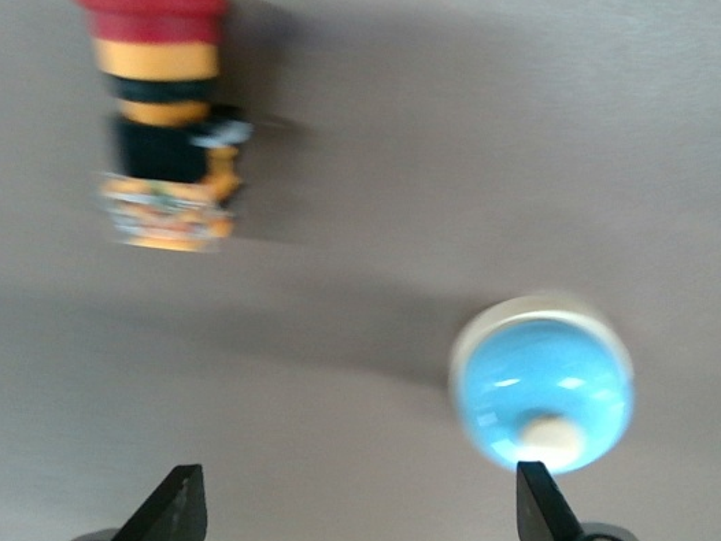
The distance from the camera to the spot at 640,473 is 21 cm.
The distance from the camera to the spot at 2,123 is 20 cm.
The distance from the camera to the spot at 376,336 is 21 cm.
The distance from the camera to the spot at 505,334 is 18 cm.
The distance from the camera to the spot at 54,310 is 23 cm.
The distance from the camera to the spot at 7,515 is 29 cm.
